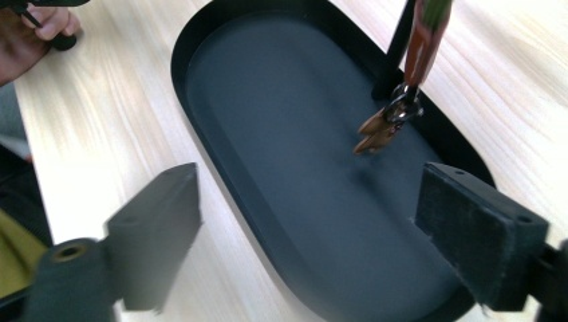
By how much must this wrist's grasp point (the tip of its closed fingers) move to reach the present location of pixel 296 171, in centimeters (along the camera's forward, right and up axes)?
(11.4, 0.1, -0.1)

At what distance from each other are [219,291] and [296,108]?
15.2 centimetres

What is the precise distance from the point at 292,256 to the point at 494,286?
0.494 ft

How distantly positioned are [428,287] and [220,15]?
0.278 metres

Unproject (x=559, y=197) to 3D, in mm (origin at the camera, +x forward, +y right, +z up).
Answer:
(211, 201, -27)

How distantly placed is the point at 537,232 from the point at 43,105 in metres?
0.342

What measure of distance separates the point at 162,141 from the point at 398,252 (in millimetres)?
201

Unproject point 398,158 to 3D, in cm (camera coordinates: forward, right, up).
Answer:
(22.3, 8.8, 0.1)

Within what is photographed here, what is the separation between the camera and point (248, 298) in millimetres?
198

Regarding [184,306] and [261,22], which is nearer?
[184,306]

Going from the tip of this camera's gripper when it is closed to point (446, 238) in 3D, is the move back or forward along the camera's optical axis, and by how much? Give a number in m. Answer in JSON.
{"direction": "back", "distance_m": 0.032}

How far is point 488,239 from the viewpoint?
6.7 centimetres

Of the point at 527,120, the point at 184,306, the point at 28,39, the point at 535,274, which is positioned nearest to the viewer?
the point at 535,274

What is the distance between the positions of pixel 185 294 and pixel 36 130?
7.72 inches

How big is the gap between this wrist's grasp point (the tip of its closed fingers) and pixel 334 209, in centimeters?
10.9

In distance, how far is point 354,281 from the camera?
0.197m

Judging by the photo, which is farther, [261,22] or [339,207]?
[261,22]

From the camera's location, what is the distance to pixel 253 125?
0.242 meters

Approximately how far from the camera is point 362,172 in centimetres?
22.2

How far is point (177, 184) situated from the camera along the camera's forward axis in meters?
0.084

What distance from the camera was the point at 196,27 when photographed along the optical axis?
0.256 metres

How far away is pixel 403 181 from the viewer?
217mm

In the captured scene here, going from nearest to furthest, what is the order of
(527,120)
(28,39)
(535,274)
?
(535,274) < (527,120) < (28,39)

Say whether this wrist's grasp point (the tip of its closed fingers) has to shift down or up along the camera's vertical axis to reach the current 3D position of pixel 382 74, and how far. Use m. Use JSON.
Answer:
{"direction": "up", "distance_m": 0.070}

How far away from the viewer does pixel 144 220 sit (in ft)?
0.215

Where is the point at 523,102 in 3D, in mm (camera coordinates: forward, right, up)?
(238, 198, 48)

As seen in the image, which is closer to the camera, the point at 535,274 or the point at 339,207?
the point at 535,274
